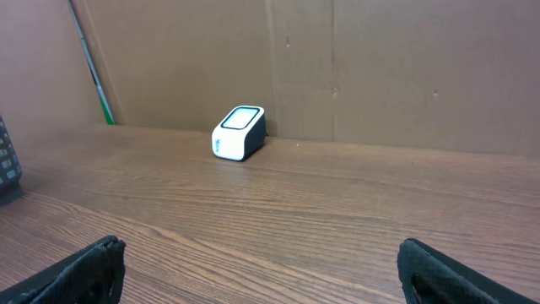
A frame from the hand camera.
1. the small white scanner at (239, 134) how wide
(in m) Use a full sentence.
Side to side, the width of the small white scanner at (239, 134) is about 0.123 metres.
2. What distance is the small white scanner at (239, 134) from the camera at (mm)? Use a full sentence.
The small white scanner at (239, 134) is at a depth of 582 millimetres.
